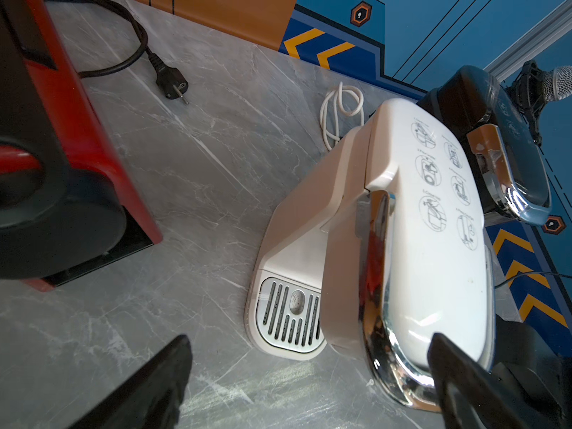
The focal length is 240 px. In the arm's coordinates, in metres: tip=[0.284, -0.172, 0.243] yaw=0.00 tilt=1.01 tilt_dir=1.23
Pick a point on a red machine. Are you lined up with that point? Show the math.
Red machine: at (62, 219)
Going straight down, the gripper lands at: (217, 340)
Error right in the picture ≈ -0.106 m
Error up in the picture ≈ 0.051 m
Picture right, in the arm's axes = (cos(yaw), sin(yaw)) = (cos(0.00), sin(0.00)) = (1.000, 0.000)
Picture up, in the arm's axes = (-sin(yaw), cos(yaw)) = (0.000, 1.000)
Move = error right × picture right + error up × picture up = -0.106 × (1.000, 0.000) + 0.051 × (0.000, 1.000) = (-0.106, 0.051) m
New position = tip + move = (0.284, -0.172) + (-0.106, 0.051) = (0.178, -0.121) m
Distance to move = √((-0.106)² + 0.051²) = 0.118 m
Lined up (within 0.02 m)? 0.118 ≥ 0.02, so no
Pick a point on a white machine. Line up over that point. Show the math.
White machine: at (372, 267)
Going straight down, the gripper lands at: (217, 340)
Error right in the picture ≈ 0.038 m
Error up in the picture ≈ 0.035 m
Picture right, in the arm's axes = (cos(yaw), sin(yaw)) = (cos(0.00), sin(0.00)) = (1.000, 0.000)
Picture up, in the arm's axes = (-sin(yaw), cos(yaw)) = (0.000, 1.000)
Move = error right × picture right + error up × picture up = 0.038 × (1.000, 0.000) + 0.035 × (0.000, 1.000) = (0.038, 0.035) m
New position = tip + move = (0.284, -0.172) + (0.038, 0.035) = (0.322, -0.137) m
Distance to move = √(0.038² + 0.035²) = 0.052 m
Lined up before the move (within 0.02 m)? 0.052 ≥ 0.02, so no
